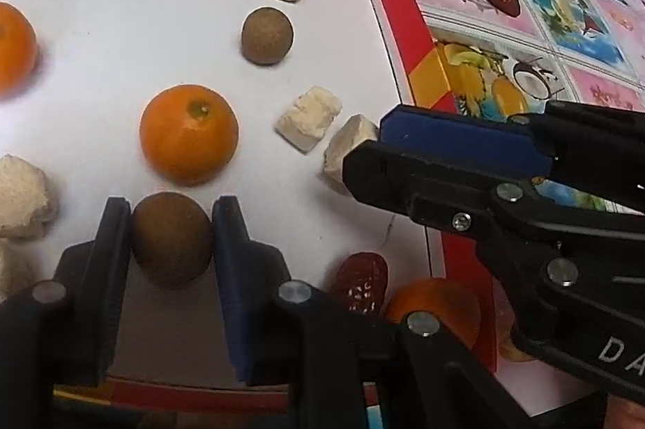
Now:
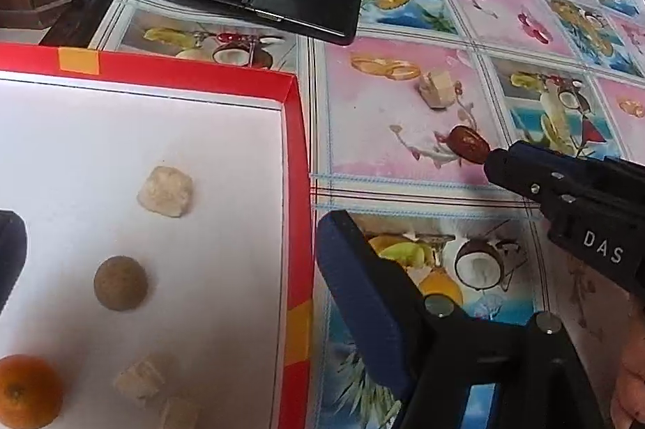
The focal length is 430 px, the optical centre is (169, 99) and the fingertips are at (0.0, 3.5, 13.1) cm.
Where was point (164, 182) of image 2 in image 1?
out of view
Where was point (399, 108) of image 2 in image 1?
out of view
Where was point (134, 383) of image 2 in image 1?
[312, 109]
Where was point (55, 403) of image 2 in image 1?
[233, 135]
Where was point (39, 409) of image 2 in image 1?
[224, 133]
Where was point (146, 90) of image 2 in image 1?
out of view
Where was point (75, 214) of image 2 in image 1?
out of view
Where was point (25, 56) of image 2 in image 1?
out of view
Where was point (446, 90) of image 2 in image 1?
out of view
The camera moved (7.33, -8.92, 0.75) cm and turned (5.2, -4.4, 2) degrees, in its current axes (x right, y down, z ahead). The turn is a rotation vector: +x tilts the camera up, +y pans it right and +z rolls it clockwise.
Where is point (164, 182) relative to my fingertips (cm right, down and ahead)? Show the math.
Match in image 1: out of view, so can't triangulate
Depth: about 19.4 cm
Right of the camera = (x - centre x) * depth / focal length = (164 - 169) * 19.4 / 430 = -0.2 cm
Down from the camera = (y - centre y) * depth / focal length = (182 - 99) * 19.4 / 430 = 3.7 cm
Offset = (right, down, depth) - fingertips = (-0.2, 3.7, 19.4) - (0.0, 3.5, 13.1) = (-0.2, 0.2, 6.3) cm
Would closing now pinch that exact spot? no
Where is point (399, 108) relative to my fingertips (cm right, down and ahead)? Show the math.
Match in image 1: out of view, so can't triangulate
Depth: about 24.9 cm
Right of the camera: about 14.8 cm
Down from the camera: about 0.5 cm
Offset = (right, down, depth) - fingertips = (14.8, 0.5, 24.9) - (0.0, 3.5, 13.1) = (14.8, -3.0, 11.8) cm
Would closing now pinch that exact spot? no
